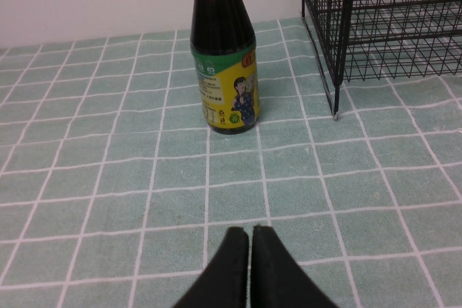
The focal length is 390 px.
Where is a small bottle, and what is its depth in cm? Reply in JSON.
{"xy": [223, 42], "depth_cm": 31.2}
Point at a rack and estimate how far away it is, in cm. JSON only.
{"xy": [407, 51], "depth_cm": 45.9}
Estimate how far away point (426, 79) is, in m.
0.415
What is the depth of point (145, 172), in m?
0.343
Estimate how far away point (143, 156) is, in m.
0.359
